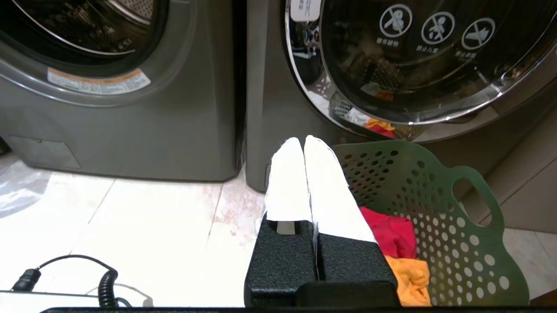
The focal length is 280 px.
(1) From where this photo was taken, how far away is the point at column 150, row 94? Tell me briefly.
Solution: I'd say 64.7 cm.
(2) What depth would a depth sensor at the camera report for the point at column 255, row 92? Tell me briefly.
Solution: Around 62.9 cm.
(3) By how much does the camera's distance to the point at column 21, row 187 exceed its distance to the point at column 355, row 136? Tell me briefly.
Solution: Around 15.2 cm deeper.
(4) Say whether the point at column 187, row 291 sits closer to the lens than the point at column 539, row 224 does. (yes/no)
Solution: yes
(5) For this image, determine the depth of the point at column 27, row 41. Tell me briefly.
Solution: 62.0 cm or so.
